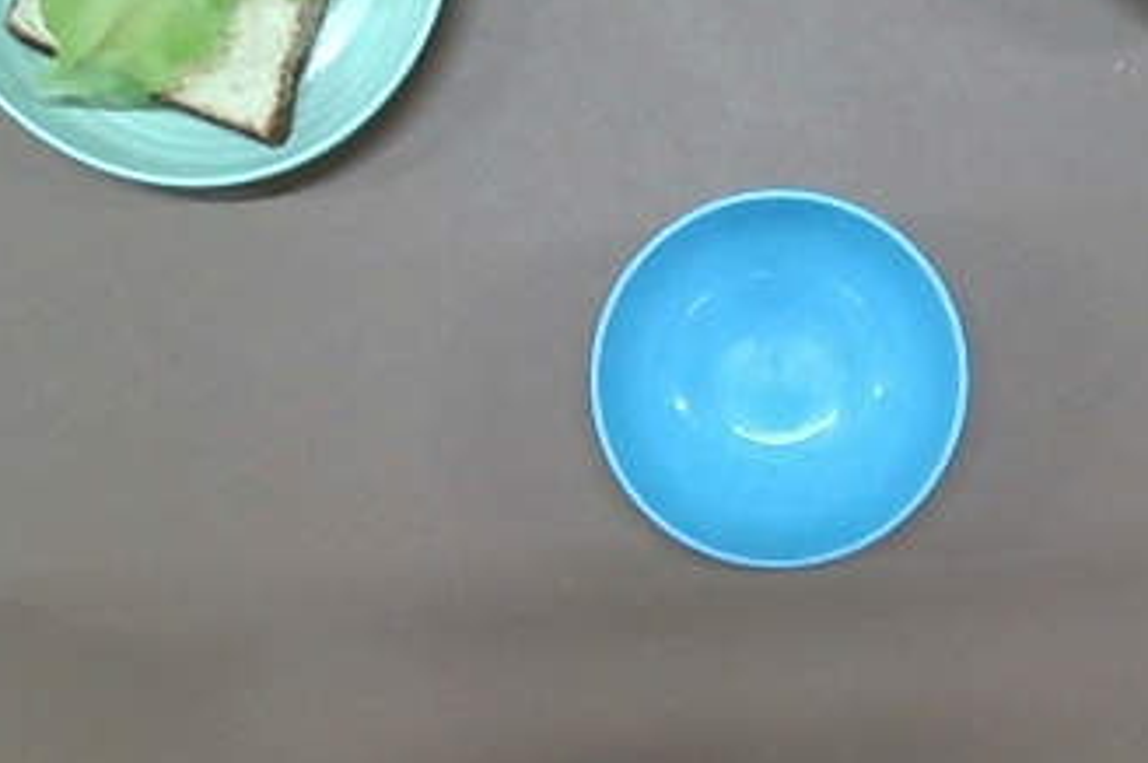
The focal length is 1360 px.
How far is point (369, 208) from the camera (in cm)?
52.8
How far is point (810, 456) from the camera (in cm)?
52.8
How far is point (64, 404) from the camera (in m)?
0.542
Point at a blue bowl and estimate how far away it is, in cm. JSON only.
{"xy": [778, 365], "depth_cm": 52.4}
